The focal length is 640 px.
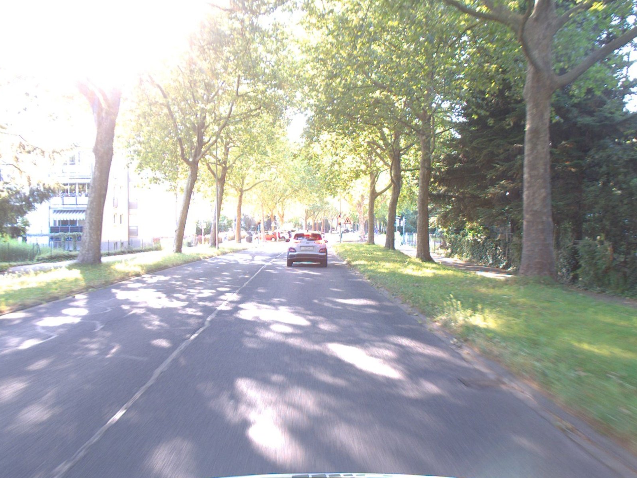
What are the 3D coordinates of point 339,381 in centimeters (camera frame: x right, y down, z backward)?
(22, 141, -669)

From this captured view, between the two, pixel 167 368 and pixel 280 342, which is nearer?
pixel 167 368

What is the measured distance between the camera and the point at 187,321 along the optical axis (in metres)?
10.8

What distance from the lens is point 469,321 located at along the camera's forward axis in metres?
9.54

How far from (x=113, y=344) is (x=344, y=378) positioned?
137 inches

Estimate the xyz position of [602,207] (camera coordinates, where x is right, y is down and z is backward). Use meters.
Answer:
(10.16, -1.08, -23.10)

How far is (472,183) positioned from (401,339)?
2264cm

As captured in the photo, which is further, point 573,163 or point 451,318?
point 573,163

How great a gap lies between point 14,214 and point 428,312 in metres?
24.1

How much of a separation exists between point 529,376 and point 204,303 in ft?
26.4

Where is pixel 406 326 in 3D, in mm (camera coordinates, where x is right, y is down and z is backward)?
(1426, 1348, -10468)

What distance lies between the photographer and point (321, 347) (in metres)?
8.53

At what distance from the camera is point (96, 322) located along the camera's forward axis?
10503mm

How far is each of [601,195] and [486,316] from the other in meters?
15.7

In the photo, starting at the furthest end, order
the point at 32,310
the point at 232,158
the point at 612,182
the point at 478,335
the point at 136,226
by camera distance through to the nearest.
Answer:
the point at 136,226 > the point at 232,158 > the point at 612,182 > the point at 32,310 > the point at 478,335

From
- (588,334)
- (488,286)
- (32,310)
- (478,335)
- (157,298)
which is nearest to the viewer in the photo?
(588,334)

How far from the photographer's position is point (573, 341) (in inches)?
301

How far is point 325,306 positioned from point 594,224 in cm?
1734

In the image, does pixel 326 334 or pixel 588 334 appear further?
pixel 326 334

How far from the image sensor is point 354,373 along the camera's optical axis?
6.95 meters

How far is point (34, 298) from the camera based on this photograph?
1315cm

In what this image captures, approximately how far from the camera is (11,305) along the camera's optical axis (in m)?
12.1

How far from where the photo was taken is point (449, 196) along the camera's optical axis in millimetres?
31708
